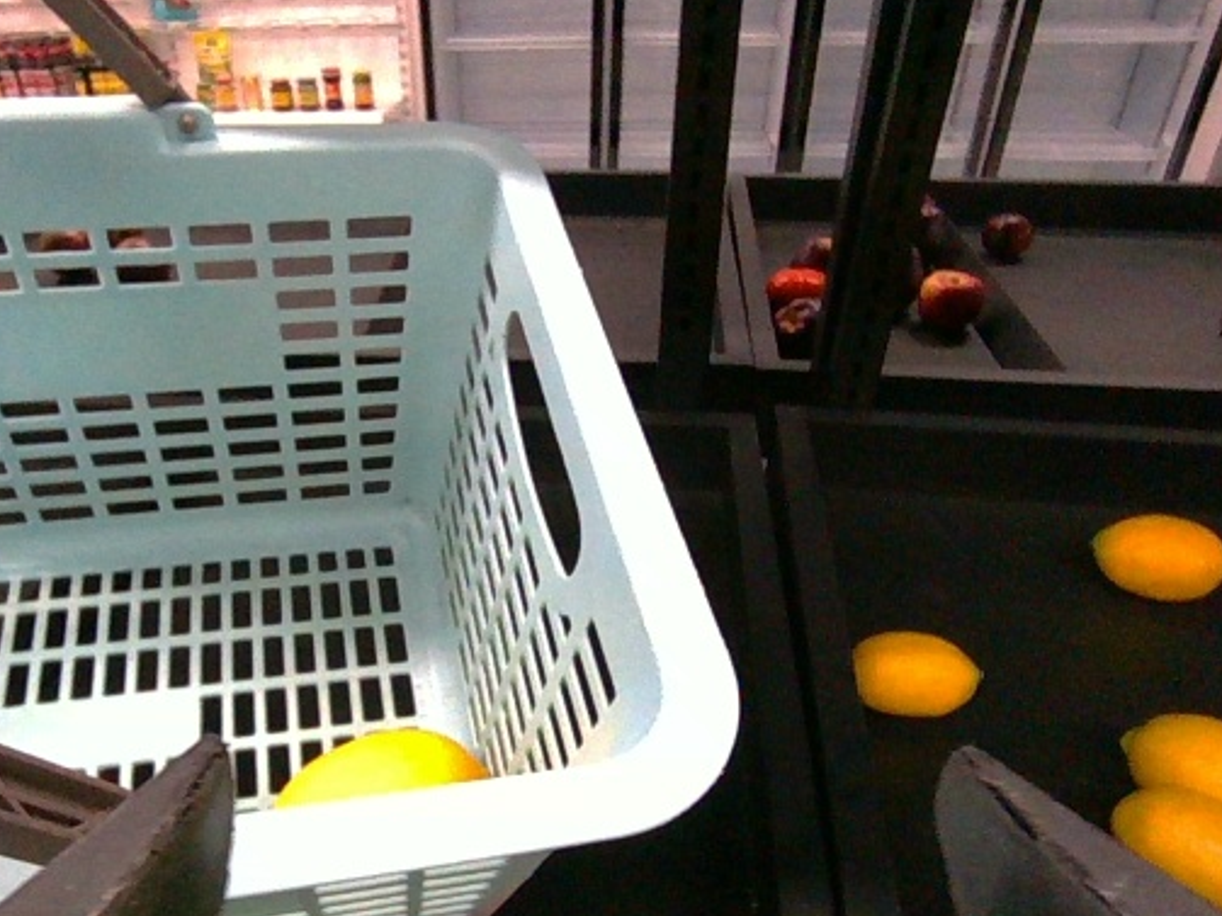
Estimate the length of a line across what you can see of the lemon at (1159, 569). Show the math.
True span ≈ 6.7 cm
Edge pixels: (1153, 599), (1170, 515)
Apparent span = √((1170 − 1153)² + (599 − 515)²) = 86 px
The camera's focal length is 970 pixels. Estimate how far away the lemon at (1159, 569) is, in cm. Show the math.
Distance from the camera = focal length × true span / apparent span = 970 × 6.7 / 86 = 75.6 cm
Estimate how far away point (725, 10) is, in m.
0.72
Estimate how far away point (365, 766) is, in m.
0.34
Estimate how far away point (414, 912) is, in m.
0.34
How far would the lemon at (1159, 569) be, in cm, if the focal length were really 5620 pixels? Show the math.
Distance from the camera = focal length × true span / apparent span = 5620 × 6.7 / 86 = 437.8 cm
